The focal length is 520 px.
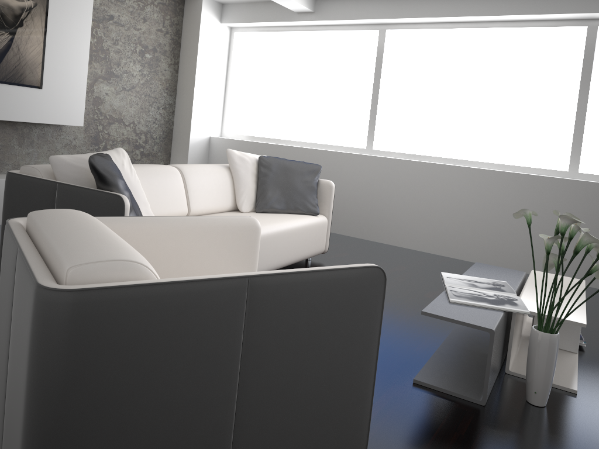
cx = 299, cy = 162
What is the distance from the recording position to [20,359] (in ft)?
3.63

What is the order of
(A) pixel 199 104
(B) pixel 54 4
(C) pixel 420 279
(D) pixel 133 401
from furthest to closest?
(A) pixel 199 104, (B) pixel 54 4, (C) pixel 420 279, (D) pixel 133 401

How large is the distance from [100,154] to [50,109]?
99.2 inches

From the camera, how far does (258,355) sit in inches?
49.6

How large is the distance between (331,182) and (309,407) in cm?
289

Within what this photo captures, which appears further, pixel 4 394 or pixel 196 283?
pixel 4 394

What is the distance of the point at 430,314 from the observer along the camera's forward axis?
2171 millimetres

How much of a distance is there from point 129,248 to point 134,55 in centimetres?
481

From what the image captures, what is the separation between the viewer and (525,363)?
249cm

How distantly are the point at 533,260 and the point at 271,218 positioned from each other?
6.36 feet

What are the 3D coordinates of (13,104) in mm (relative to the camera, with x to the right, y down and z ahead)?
(-2372, -485, 4276)

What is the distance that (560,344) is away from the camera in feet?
8.98

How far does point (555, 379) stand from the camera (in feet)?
7.72

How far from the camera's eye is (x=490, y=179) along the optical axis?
4.69 metres

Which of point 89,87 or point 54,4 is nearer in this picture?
point 54,4

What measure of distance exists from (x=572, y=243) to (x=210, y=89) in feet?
13.9

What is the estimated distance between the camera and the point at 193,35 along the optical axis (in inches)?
240

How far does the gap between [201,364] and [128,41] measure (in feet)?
16.3

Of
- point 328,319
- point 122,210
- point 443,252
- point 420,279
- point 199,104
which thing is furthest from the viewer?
point 199,104

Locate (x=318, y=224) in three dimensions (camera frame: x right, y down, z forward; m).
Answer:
(0.15, 0.48, 4.02)

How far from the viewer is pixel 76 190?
241 cm

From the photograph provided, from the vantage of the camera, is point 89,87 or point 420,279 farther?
point 89,87

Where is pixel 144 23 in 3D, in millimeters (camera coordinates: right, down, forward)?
(-1708, -1536, 5686)
